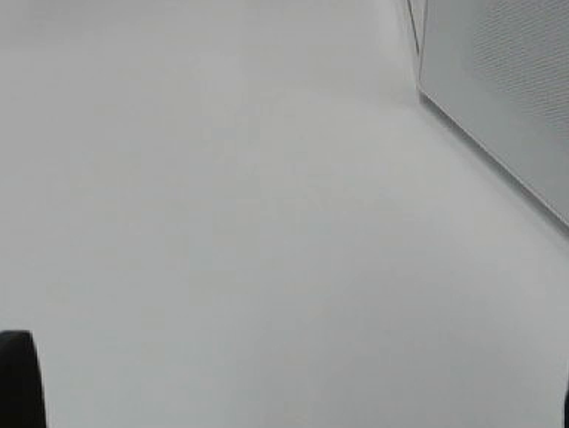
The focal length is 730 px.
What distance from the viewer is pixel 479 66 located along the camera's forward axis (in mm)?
440

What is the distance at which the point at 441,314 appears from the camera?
399 millimetres

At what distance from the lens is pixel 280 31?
0.578m

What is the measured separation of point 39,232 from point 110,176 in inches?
2.31

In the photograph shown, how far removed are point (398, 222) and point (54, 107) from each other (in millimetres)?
269

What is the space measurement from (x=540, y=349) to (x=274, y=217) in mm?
171

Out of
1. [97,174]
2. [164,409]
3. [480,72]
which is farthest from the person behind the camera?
[97,174]

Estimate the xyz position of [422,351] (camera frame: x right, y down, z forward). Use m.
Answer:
(0.073, 0.072, 0.386)

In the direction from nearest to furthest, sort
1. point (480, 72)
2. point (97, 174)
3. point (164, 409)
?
point (164, 409) < point (480, 72) < point (97, 174)

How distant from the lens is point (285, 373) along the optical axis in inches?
15.09

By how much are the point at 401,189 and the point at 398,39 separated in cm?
15.6

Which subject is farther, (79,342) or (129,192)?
(129,192)

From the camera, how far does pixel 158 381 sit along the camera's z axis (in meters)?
0.386

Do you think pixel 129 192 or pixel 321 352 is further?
pixel 129 192

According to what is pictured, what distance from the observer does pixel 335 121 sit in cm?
50.7

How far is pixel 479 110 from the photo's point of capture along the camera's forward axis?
460 mm

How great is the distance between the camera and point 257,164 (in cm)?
48.5

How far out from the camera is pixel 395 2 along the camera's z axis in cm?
59.2

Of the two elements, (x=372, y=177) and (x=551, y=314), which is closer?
(x=551, y=314)

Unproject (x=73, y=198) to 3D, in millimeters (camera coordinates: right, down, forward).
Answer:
(-136, -10, 478)

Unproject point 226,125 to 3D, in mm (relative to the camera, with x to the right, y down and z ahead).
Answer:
(-41, -62, 513)

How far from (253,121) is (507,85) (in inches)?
6.97

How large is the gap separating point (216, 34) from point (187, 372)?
29.8 centimetres
